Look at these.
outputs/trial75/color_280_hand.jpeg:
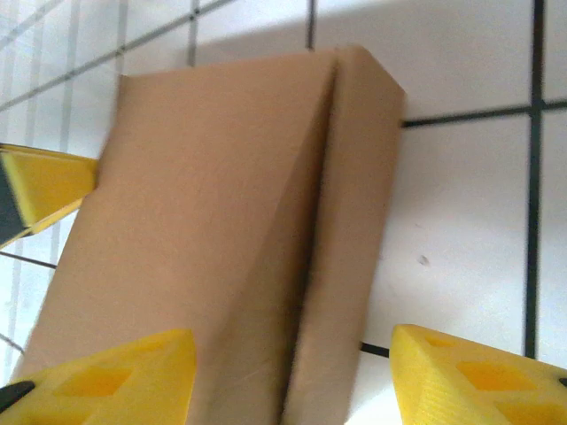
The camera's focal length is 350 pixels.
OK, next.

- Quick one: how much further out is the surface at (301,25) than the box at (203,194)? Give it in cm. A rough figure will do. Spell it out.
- Six centimetres.
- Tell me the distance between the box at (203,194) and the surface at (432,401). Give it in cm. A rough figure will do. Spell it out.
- Ten centimetres.
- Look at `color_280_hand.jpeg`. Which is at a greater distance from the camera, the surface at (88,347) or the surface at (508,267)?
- The surface at (88,347).
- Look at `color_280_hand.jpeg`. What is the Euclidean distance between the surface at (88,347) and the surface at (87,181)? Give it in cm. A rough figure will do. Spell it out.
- Eight centimetres.
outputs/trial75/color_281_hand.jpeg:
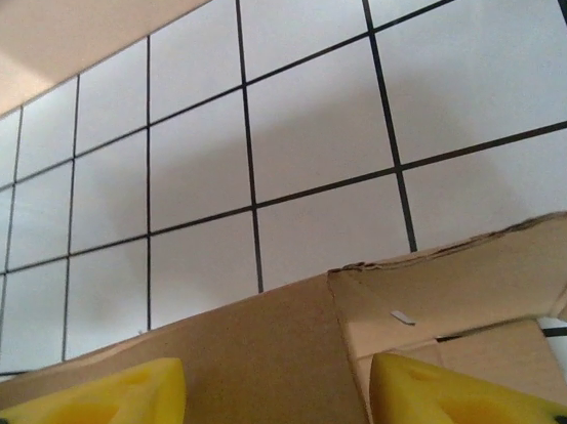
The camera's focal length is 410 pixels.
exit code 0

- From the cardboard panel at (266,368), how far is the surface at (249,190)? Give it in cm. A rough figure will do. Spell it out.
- Twenty-one centimetres.
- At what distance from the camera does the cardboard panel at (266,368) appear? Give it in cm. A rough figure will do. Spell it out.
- Nine centimetres.
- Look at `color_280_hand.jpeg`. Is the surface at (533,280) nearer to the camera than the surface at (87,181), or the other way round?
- The surface at (533,280).
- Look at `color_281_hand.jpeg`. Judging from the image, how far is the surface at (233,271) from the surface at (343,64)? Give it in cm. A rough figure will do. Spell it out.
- Sixteen centimetres.
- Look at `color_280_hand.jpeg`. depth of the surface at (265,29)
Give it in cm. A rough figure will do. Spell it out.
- Twenty-one centimetres.
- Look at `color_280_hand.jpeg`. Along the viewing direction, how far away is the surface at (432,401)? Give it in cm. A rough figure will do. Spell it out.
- Seven centimetres.
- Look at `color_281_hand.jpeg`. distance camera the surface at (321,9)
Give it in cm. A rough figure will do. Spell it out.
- Thirty centimetres.
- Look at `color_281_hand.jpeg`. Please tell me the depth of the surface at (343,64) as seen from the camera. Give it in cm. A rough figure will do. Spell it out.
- Twenty-eight centimetres.
